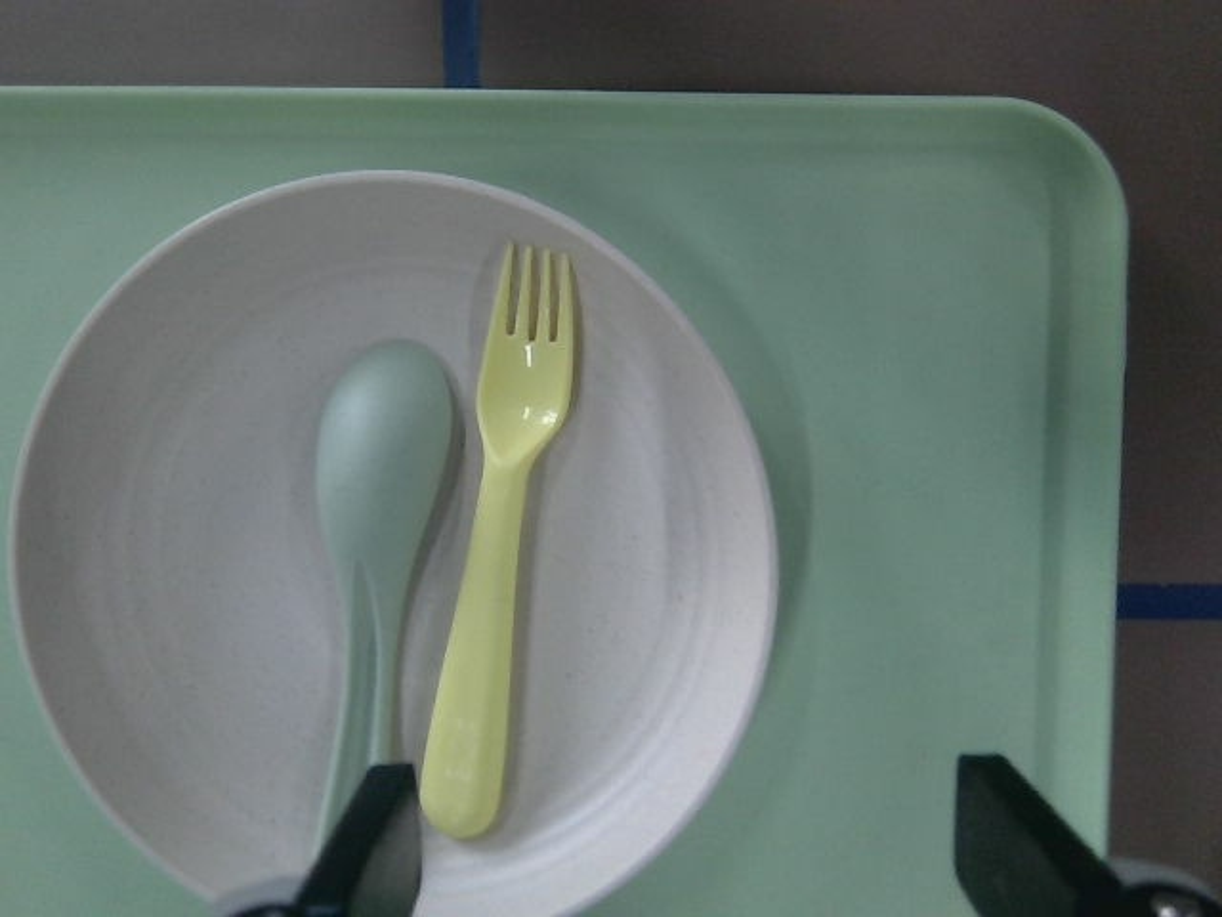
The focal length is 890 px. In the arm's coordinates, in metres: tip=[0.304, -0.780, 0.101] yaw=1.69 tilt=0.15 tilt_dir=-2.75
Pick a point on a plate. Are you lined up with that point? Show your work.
Plate: at (176, 600)
Going straight down, the gripper lands at: (674, 688)
Gap right in the picture ≈ -0.139 m
Gap up in the picture ≈ 0.024 m
Picture right, in the arm's axes = (cos(yaw), sin(yaw)) = (cos(1.69), sin(1.69)) = (-0.119, 0.993)
Picture up, in the arm's axes = (-sin(yaw), cos(yaw)) = (-0.993, -0.119)
Move = gap right · picture right + gap up · picture up = -0.139 · (-0.119, 0.993) + 0.024 · (-0.993, -0.119) = (-0.007, -0.141) m
New position = tip + move = (0.304, -0.780) + (-0.007, -0.141) = (0.297, -0.921) m
Length of the move = √((-0.007)² + (-0.141)²) = 0.141 m
Lined up (within 0.02 m)? 0.141 ≥ 0.02, so no
